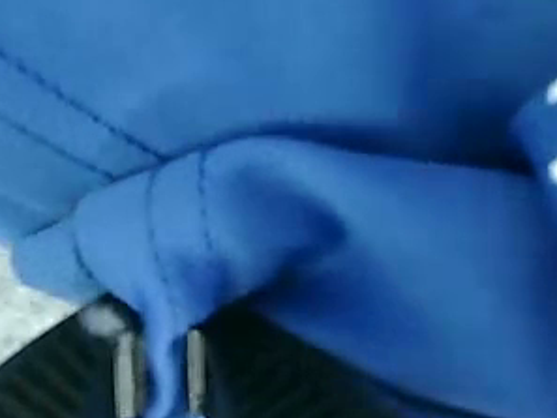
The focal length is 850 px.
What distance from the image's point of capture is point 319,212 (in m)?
0.12

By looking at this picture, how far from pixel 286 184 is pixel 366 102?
1.8 cm

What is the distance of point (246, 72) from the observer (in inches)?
4.90

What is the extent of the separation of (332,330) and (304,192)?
23 mm

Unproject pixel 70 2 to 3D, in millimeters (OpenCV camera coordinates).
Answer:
(-29, -29, 117)

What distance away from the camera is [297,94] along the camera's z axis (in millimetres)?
126

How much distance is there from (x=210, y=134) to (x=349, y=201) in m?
0.02

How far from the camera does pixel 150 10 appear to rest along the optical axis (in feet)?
0.39

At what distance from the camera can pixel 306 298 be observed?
131 millimetres

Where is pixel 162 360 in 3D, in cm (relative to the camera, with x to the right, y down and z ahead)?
(-1.6, 2.2, 12.1)

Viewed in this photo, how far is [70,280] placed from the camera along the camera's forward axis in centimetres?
12.4

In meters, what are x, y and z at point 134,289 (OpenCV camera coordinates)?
(-0.020, 0.011, 0.121)

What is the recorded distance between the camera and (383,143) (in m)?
0.13

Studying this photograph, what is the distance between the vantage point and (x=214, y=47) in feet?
0.40

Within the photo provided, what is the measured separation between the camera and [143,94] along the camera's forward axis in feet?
0.41
